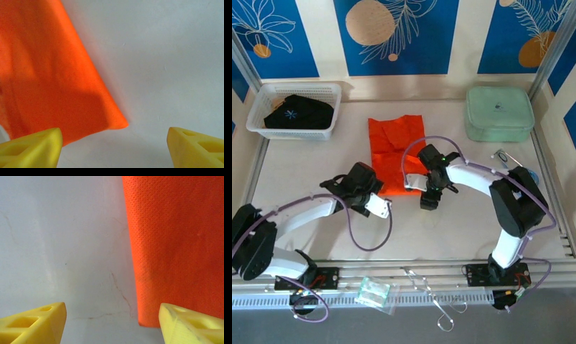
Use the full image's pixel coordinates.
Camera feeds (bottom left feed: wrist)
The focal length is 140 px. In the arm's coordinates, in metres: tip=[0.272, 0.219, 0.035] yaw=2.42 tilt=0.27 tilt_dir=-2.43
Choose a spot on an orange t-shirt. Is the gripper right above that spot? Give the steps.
Orange t-shirt: pixel (174, 246)
Where the gripper would land: (112, 295)
Gap right in the picture: about 0.044 m
Gap up in the picture: about 0.042 m
Picture right, in the arm's axes = (cos(yaw), sin(yaw)) = (cos(2.42), sin(2.42)) = (-0.751, 0.661)
Picture up, in the arm's axes = (-sin(yaw), cos(yaw)) = (-0.661, -0.751)
Move = gap right * picture right + gap up * picture up = 0.044 * (-0.751, 0.661) + 0.042 * (-0.661, -0.751) = (-0.061, -0.002) m
Target = tip + move = (0.272, 0.219) + (-0.061, -0.002) = (0.211, 0.217) m
Distance to move = sqrt((-0.061)^2 + (-0.002)^2) = 0.061 m
Lined up (within 0.02 m)? 0.061 >= 0.02, so no
